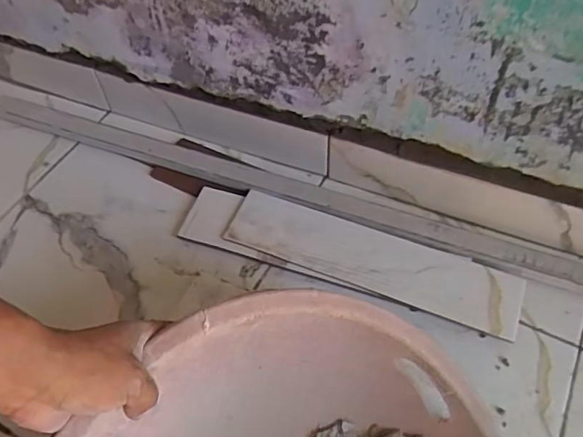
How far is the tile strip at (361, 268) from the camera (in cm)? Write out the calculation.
Endpoints: (235, 213), (520, 314)
True size ≈ 40.8 cm
Apparent size = √((520 − 235)² + (314 − 213)²) = 302 px
Focal length ≈ 520 px
Distance = focal length × true size / apparent size = 520 × 40.8 / 302 = 70.3 cm
